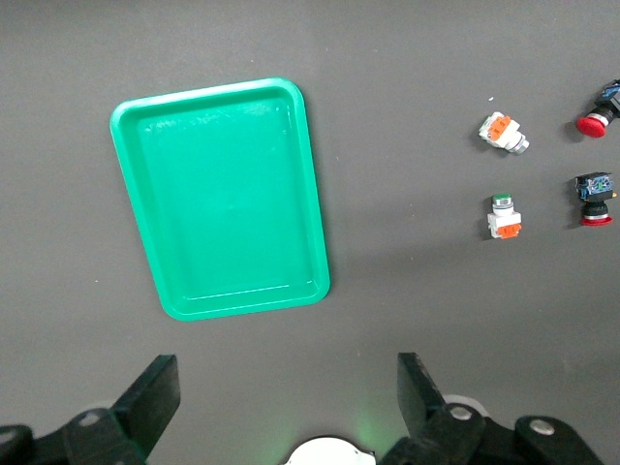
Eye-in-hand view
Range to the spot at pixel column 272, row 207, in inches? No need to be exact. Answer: 22 inches
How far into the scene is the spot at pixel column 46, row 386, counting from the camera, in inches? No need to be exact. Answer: 26 inches
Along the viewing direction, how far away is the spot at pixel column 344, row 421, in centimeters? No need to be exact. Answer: 69 centimeters
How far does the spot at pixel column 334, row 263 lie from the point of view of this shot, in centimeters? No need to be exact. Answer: 60 centimeters
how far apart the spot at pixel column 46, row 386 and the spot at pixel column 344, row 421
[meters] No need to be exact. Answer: 0.53 meters
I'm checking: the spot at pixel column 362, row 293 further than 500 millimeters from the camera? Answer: Yes
